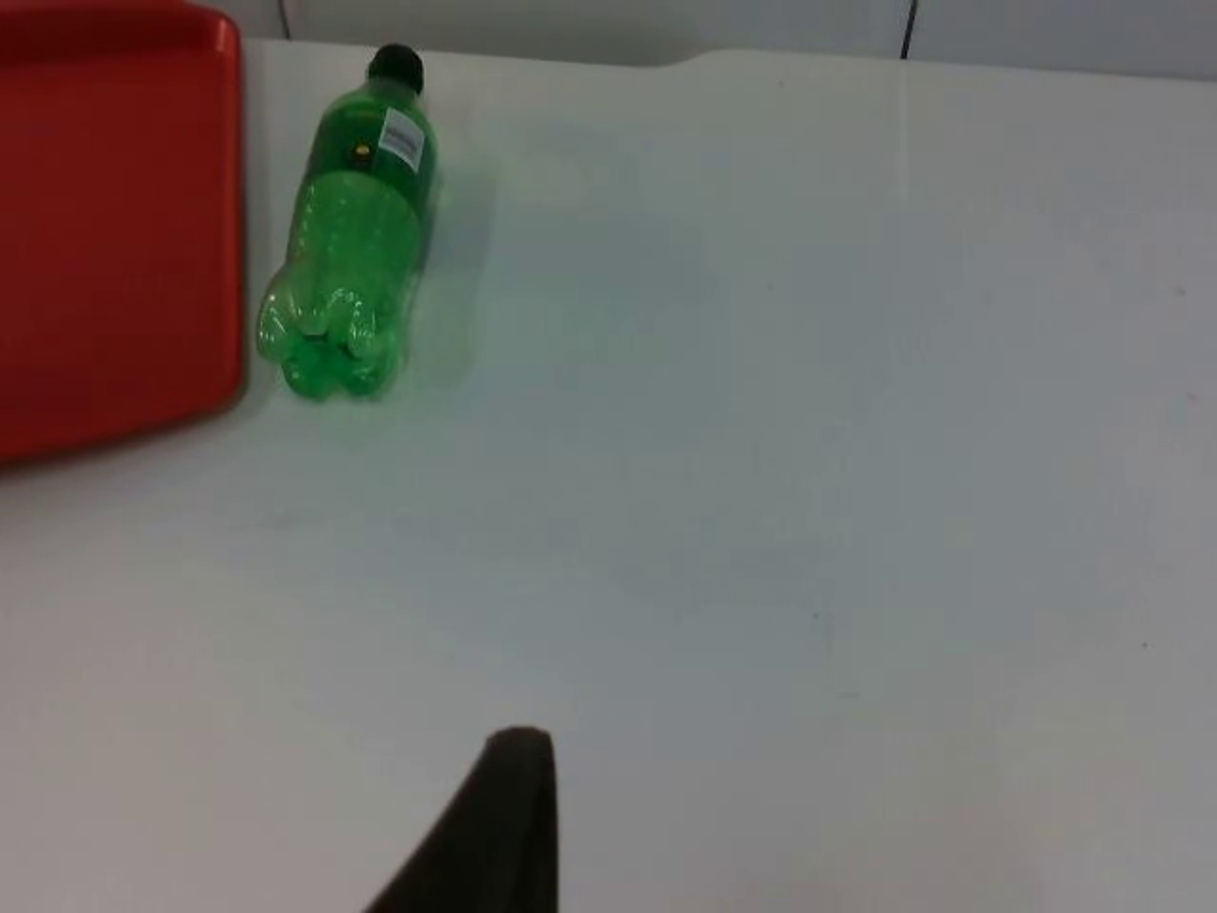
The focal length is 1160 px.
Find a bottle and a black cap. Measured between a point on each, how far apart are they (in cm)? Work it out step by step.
Bottle: at (335, 305), depth ≈ 49.3 cm
Black cap: at (394, 61), depth ≈ 63.2 cm
Gap in the image plane ≈ 15.4 cm
Depth gap = 63.2 − 49.3 = 13.9 cm
Total distance = √(gap in the image plane² + depth gap²) = √(15.4² + 13.9²) = 20.7 cm
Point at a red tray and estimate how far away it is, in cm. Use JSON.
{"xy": [120, 94], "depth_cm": 68.3}
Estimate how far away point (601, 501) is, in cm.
48.5
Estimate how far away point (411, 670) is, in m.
0.435
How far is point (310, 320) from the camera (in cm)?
48.9
